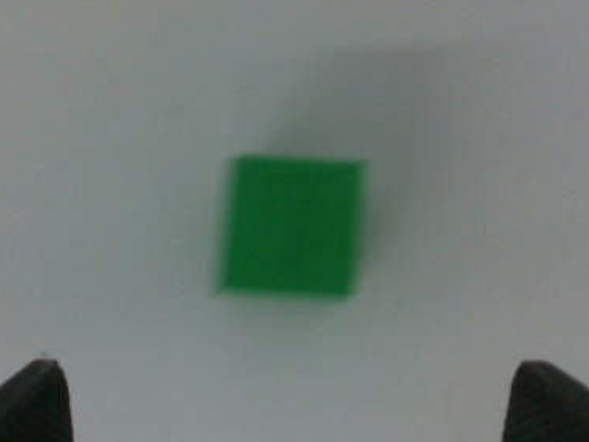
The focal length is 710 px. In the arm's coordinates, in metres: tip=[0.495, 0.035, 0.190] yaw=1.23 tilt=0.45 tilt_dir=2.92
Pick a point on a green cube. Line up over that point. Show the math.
Green cube: pixel (297, 196)
Going straight down, the gripper lands at: (289, 342)
Offset right in the picture ≈ 0.003 m
Offset up in the picture ≈ 0.055 m
Picture right, in the arm's axes = (cos(yaw), sin(yaw)) = (cos(1.23), sin(1.23)) = (0.334, 0.942)
Picture up, in the arm's axes = (-sin(yaw), cos(yaw)) = (-0.942, 0.334)
Move = offset right × picture right + offset up × picture up = 0.003 × (0.334, 0.942) + 0.055 × (-0.942, 0.334) = (-0.051, 0.021) m
Target = tip + move = (0.495, 0.035) + (-0.051, 0.021) = (0.444, 0.056) m
Distance to move = √((-0.051)² + 0.021²) = 0.055 m
Lined up before the move (within 0.02 m)? 0.055 ≥ 0.02, so no
